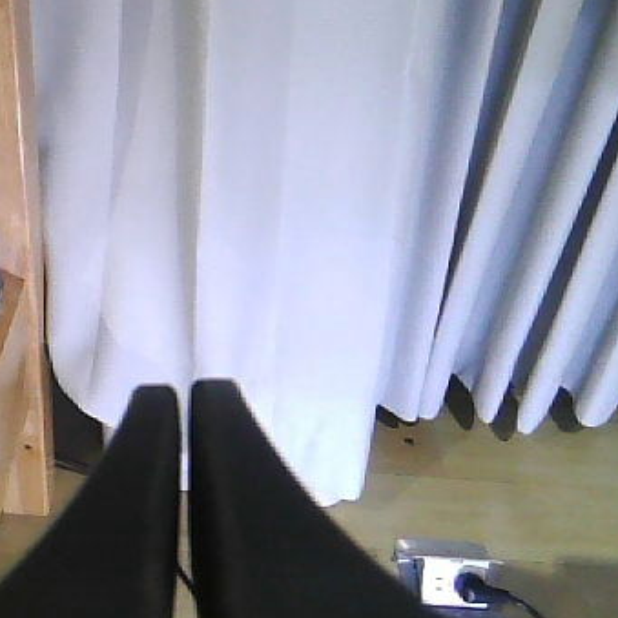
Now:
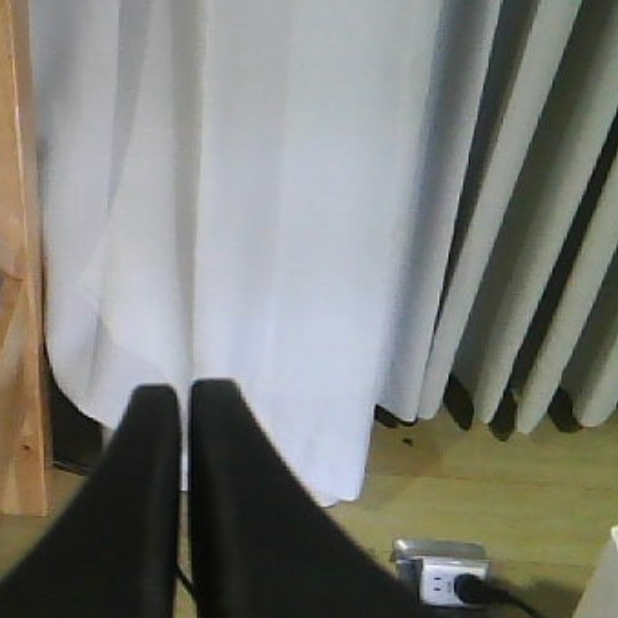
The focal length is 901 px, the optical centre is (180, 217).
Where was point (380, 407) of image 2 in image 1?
[381, 407]
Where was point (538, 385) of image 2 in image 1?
[539, 385]
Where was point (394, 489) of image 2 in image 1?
[396, 489]
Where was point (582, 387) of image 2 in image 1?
[584, 387]
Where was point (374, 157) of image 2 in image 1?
[376, 157]
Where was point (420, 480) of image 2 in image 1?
[421, 480]
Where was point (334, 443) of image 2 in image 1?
[335, 443]
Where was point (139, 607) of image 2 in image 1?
on the gripper
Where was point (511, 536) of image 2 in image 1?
[512, 537]
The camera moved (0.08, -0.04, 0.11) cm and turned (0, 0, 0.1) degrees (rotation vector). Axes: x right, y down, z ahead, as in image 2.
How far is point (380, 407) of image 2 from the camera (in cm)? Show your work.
Match in image 1: (381, 407)
Lens distortion: small
Corrected for the turn = (381, 407) rotated by (0, 0, -0.1) degrees = (381, 407)
Disparity in x = 381 - 380 = 1 px, too small to triangulate
Depth by eye ≈ 137.9 cm
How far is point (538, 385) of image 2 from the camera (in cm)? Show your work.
Match in image 1: (539, 385)
Lens distortion: small
Corrected for the turn = (539, 385) rotated by (0, 0, -0.1) degrees = (539, 384)
Disparity in x = 539 - 538 = 1 px, too small to triangulate
Depth by eye ≈ 126.6 cm
